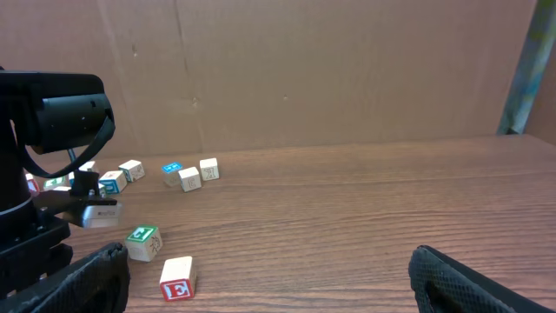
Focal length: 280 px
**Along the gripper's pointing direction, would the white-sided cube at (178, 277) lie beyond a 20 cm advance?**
nope

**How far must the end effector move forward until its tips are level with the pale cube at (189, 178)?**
roughly 35.0 cm

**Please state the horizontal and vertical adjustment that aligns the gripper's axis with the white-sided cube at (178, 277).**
left 10.0 cm; down 16.1 cm

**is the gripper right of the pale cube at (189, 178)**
yep

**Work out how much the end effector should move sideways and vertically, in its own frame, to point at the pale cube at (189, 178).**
left 14.9 cm; down 16.6 cm

